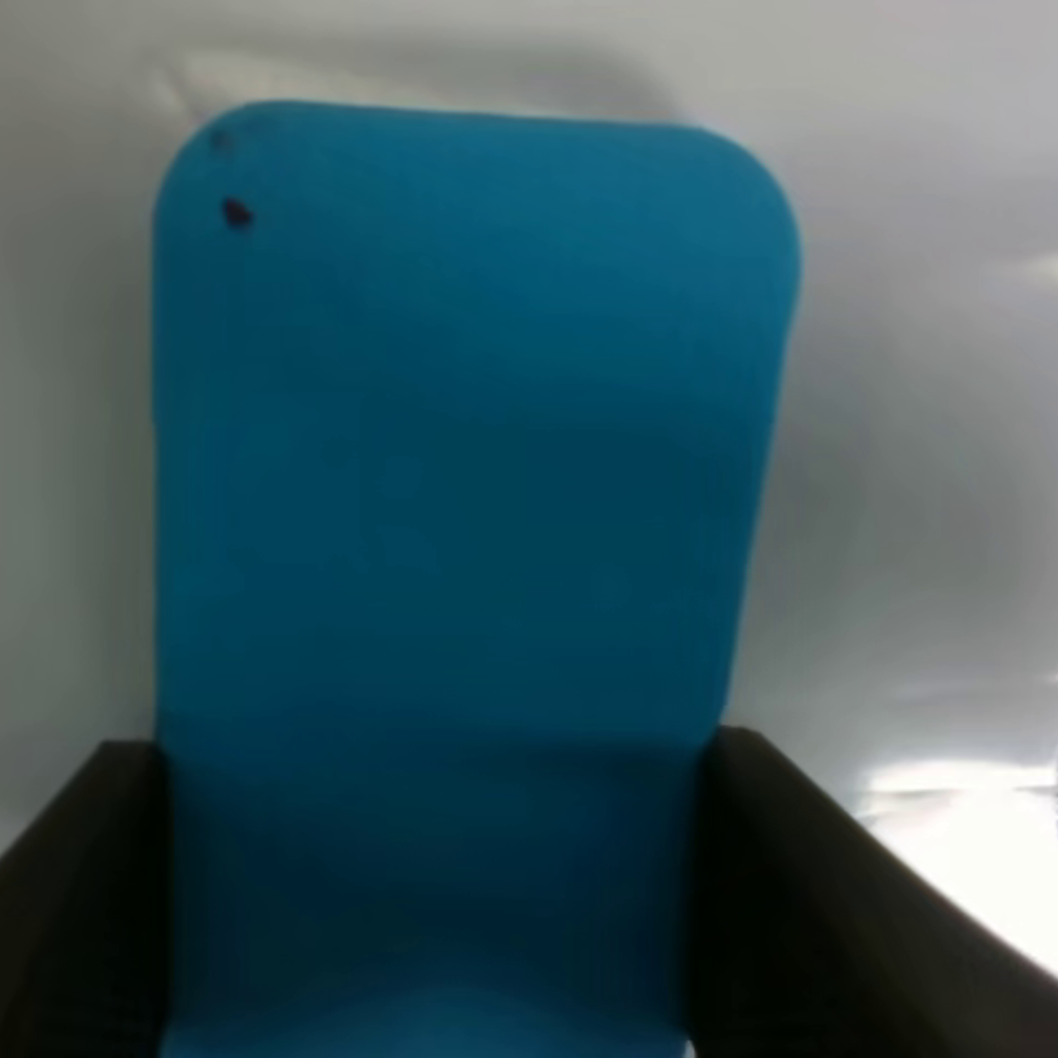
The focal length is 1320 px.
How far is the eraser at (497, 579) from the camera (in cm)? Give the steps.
Real size ≈ 4.8 cm
Edge pixels: (157, 579), (746, 579)
Size in pixels = 746 - 157 = 589 px
Depth = focal length · real size / size in pixels = 1320 · 4.8 / 589 = 10.8 cm
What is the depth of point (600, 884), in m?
0.115
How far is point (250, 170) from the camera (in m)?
0.100
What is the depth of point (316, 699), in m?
0.110
